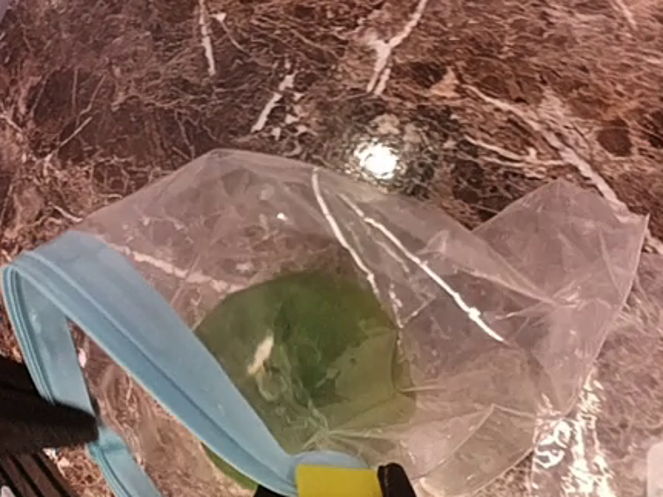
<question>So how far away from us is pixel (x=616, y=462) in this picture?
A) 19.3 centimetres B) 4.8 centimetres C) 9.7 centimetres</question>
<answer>A</answer>
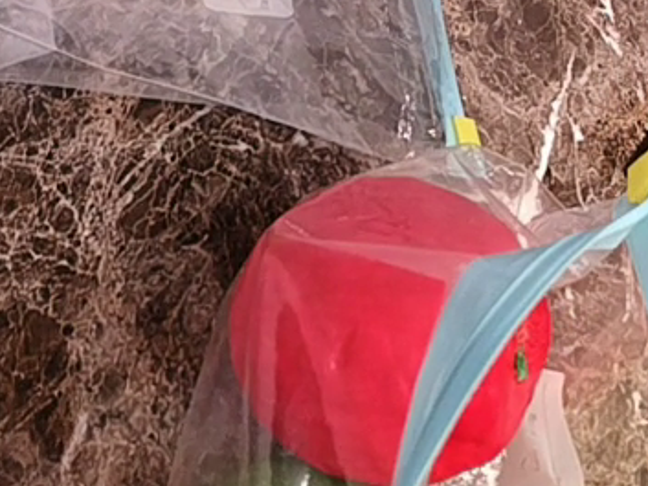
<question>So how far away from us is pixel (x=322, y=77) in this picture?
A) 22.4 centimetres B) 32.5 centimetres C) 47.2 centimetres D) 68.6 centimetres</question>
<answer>A</answer>
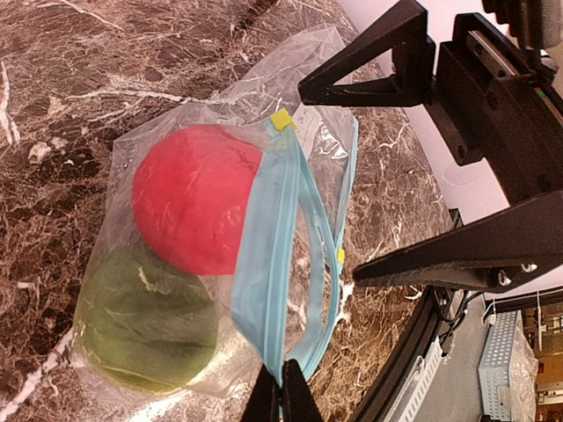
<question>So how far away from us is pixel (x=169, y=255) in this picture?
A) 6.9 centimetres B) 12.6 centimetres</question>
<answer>B</answer>
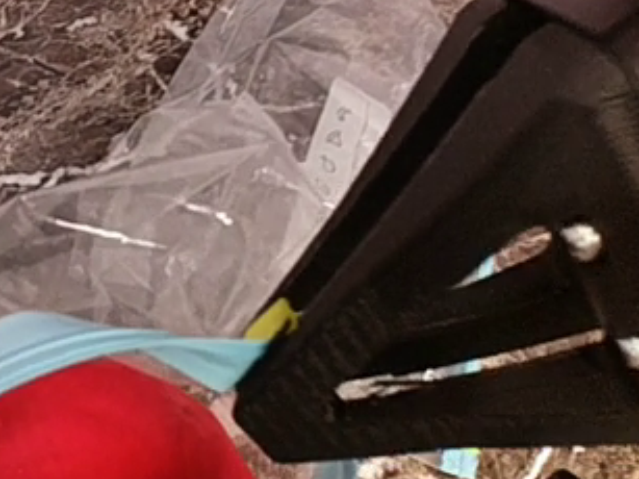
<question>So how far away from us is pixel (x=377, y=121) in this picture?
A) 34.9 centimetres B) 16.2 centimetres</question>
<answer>A</answer>
